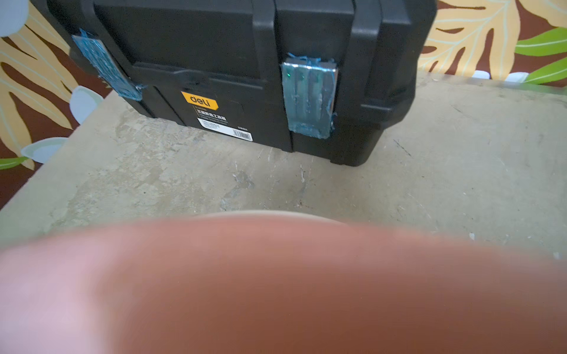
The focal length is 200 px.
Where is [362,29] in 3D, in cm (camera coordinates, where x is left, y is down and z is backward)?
(-4.9, -8.5, -12.2)

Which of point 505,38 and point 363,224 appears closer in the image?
point 363,224

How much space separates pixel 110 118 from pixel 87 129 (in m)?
0.04

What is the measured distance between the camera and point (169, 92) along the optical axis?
254 mm

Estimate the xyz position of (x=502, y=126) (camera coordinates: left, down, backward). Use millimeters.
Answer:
(-295, -63, -265)

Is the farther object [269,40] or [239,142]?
[239,142]

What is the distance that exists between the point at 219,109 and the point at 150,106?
0.15 m

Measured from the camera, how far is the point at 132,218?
27.2cm

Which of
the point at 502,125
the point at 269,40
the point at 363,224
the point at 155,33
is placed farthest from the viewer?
the point at 502,125

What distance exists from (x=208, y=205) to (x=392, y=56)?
0.25m

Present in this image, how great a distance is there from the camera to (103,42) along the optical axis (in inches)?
8.31

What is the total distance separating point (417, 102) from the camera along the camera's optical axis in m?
0.30

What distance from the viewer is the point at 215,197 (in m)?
0.27

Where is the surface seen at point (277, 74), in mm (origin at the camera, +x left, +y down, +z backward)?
(4, -80, -167)

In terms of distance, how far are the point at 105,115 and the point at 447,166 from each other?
22.26 inches

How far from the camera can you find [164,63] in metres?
0.22

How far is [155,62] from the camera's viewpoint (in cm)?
21.9

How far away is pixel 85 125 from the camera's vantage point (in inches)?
14.50

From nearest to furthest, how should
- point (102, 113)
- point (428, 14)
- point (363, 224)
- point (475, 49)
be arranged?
1. point (428, 14)
2. point (363, 224)
3. point (475, 49)
4. point (102, 113)

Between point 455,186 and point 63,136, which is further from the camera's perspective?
point 63,136

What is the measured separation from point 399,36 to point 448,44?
0.29 metres

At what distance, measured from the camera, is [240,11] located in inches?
5.64

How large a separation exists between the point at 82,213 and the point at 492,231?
0.52 meters
